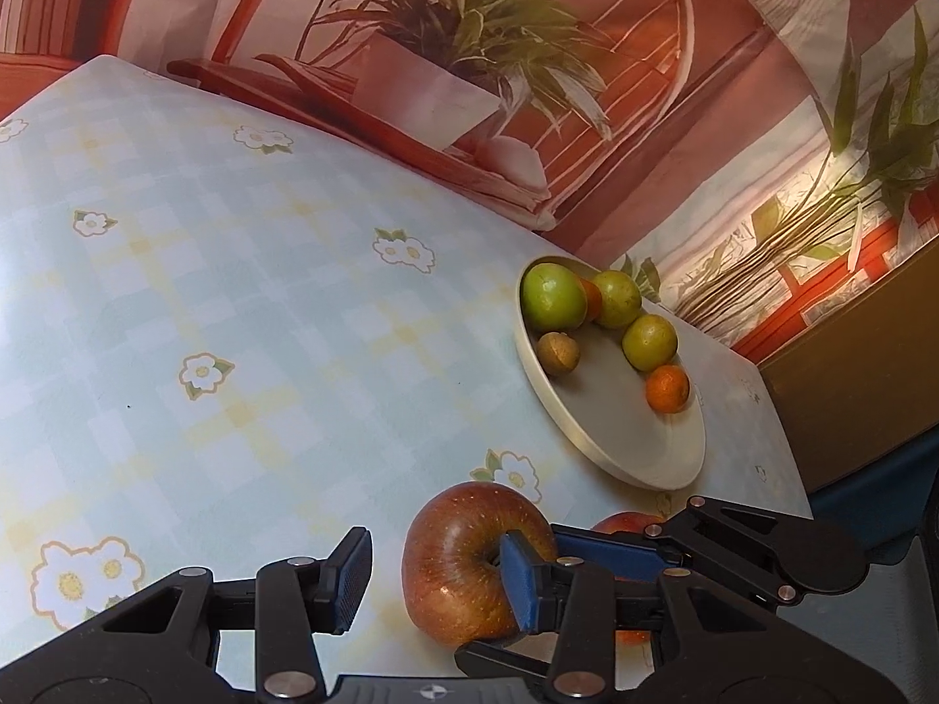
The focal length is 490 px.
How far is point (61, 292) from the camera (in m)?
0.175
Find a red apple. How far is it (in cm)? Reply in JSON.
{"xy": [449, 567], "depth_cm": 15.8}
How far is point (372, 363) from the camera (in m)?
0.249
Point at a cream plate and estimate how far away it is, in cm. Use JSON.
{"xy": [599, 406], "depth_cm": 32.7}
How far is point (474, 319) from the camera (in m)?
0.307
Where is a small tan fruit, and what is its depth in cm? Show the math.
Position in the image: (555, 350)
Edge pixels: (549, 332), (568, 373)
Size in pixels = sqrt((568 - 549)^2 + (373 - 332)^2) = 45 px
True size: about 2.8 cm
Distance from the camera = focal length * true size / size in pixels = 490 * 2.8 / 45 = 30.5 cm
